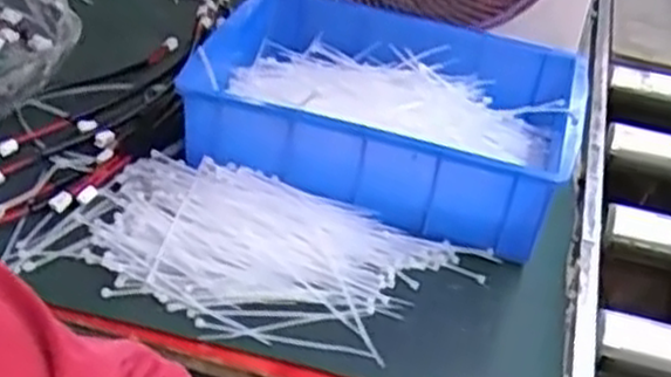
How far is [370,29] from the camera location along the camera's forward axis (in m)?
0.780

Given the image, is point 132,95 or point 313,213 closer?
point 313,213

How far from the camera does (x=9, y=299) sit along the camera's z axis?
333mm

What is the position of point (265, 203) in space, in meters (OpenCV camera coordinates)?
(-0.051, 0.011, 0.640)

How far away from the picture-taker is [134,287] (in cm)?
59.2

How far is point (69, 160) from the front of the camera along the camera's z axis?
684 mm

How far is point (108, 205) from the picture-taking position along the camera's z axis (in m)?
0.645

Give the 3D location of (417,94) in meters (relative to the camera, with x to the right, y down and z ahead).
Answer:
(0.066, -0.076, 0.713)

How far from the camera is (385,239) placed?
2.101 ft

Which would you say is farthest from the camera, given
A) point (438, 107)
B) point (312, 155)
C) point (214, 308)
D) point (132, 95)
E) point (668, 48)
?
point (668, 48)

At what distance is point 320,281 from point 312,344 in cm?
5.1

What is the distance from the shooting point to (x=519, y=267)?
65.5 cm

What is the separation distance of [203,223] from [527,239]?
0.234 m

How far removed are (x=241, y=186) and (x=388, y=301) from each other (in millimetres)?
139

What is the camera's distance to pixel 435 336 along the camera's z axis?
0.595m

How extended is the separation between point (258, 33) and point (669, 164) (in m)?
0.446

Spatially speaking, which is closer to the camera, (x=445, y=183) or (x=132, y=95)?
(x=445, y=183)

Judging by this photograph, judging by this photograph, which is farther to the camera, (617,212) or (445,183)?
(617,212)

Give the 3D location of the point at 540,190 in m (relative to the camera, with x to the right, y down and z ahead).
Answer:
(0.142, 0.001, 0.609)

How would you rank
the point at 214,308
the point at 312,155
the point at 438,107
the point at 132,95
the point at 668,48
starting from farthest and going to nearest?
the point at 668,48 → the point at 132,95 → the point at 438,107 → the point at 312,155 → the point at 214,308

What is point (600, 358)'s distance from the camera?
0.666 m

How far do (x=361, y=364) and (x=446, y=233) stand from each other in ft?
0.450

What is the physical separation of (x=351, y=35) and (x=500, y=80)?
0.138 meters
